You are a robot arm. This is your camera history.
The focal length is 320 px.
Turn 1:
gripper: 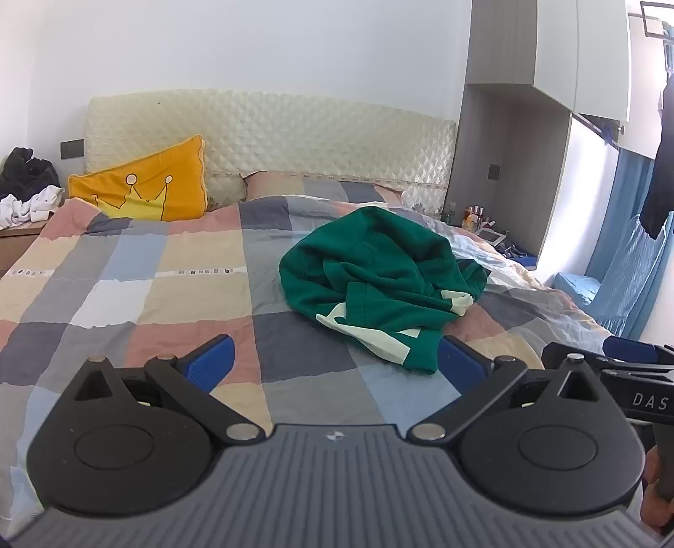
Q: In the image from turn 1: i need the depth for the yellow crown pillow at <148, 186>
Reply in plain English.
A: That's 1.068 meters.
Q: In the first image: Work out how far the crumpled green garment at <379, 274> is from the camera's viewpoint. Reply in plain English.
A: It's roughly 0.674 meters from the lens.
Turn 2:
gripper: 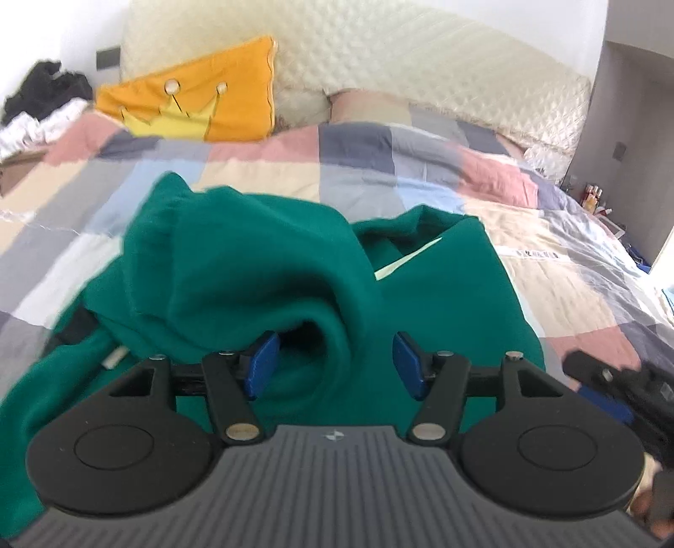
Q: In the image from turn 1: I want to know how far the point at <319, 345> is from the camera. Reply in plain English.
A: Around 0.568 meters.
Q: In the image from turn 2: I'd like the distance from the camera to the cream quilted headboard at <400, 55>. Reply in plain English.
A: Estimated at 0.827 meters.
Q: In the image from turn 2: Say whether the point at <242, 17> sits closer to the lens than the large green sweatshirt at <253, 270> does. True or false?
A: false
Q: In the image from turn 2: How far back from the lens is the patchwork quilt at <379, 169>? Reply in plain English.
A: Its depth is about 0.666 meters.
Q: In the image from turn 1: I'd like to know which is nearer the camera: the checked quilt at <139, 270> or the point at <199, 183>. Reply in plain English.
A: Going with the checked quilt at <139, 270>.
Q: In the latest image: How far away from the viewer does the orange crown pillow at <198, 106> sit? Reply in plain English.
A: 0.723 meters or so.
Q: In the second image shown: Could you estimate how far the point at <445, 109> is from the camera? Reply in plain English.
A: 0.917 meters from the camera.
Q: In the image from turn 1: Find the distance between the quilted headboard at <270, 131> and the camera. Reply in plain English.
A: Looks like 1.292 meters.
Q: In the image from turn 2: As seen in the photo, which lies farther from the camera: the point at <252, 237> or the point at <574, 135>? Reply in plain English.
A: The farther one is the point at <574, 135>.
